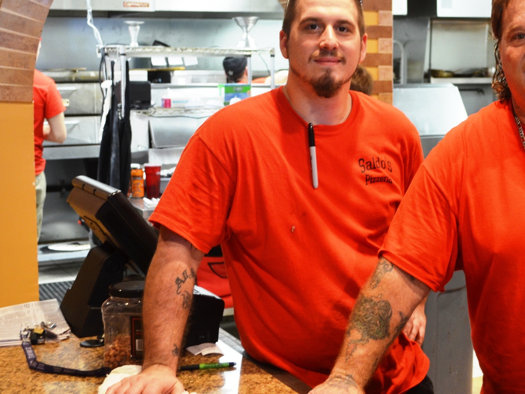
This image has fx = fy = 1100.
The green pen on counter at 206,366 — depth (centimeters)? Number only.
226.4
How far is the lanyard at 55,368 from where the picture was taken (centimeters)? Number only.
224.6
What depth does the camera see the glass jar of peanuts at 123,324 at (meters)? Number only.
2.268
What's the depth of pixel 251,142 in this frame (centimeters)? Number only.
237.1
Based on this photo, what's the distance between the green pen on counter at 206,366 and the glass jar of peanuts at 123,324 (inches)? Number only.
7.5
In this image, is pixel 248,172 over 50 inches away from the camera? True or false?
true
